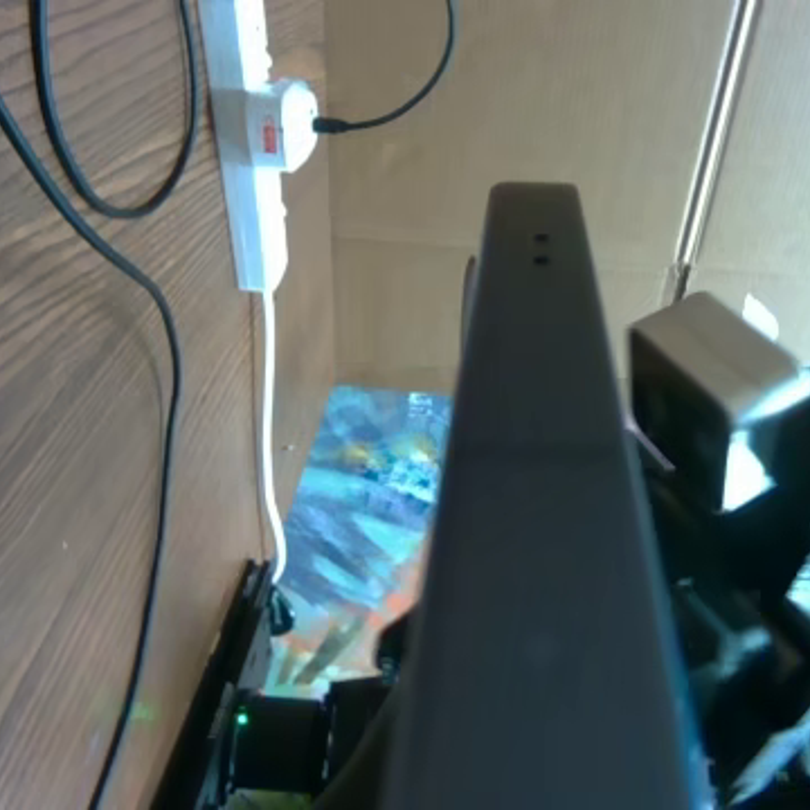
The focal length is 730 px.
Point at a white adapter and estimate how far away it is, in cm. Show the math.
Pixel: (264, 111)
Endpoints: (219, 148), (313, 135)
Size in the image = √((313 − 219)² + (148 − 135)²) = 95 px
True size ≈ 6.1 cm
Depth = focal length × true size ÷ size in the image = 730 × 6.1 ÷ 95 = 46.9 cm
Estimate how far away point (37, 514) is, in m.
0.305
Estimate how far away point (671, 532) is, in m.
0.206
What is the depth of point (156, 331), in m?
0.406
